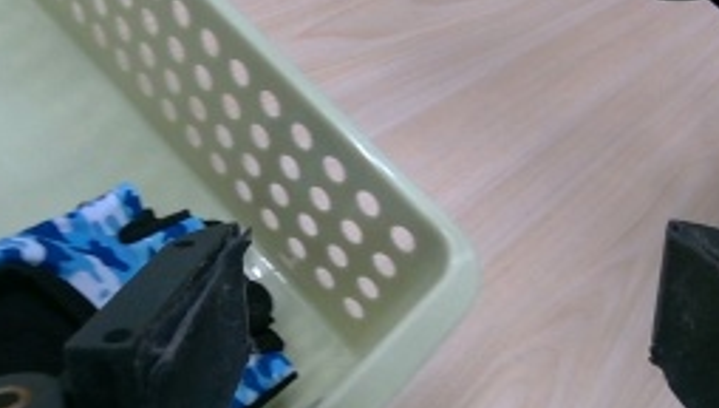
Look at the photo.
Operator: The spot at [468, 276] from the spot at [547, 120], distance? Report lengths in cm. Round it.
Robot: 21 cm.
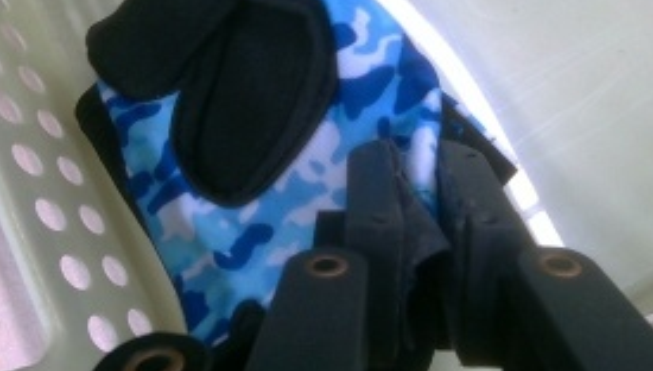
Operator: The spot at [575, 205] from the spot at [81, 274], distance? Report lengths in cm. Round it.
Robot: 13 cm.
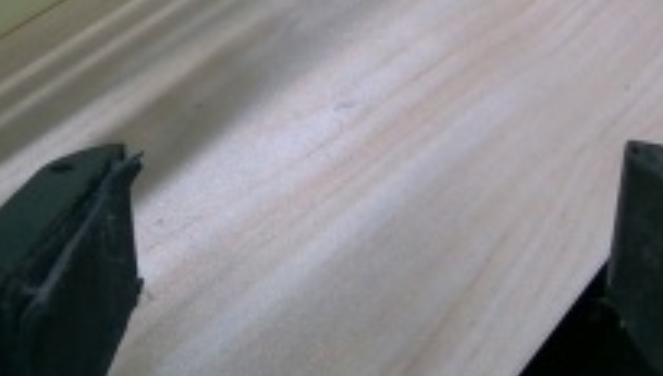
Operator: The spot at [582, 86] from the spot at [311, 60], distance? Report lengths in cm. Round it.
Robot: 6 cm.
